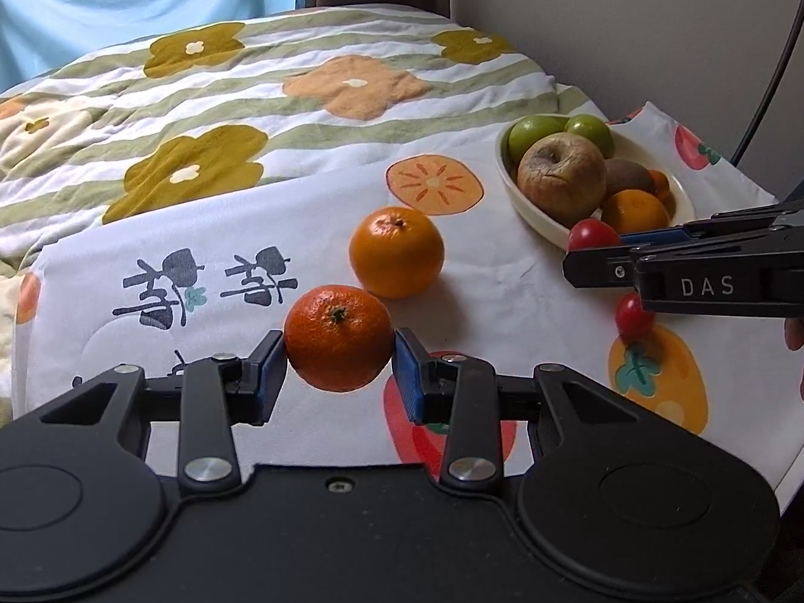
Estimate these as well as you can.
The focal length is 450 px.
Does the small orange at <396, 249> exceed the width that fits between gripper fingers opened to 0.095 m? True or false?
False.
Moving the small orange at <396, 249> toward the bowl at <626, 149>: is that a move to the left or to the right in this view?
Right.
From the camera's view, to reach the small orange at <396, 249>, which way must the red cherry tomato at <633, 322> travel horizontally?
Left.
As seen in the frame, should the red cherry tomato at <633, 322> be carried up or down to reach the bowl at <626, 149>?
Up.
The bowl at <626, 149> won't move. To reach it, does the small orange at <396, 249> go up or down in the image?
Up.
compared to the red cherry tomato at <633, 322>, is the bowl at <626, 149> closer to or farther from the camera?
Farther.
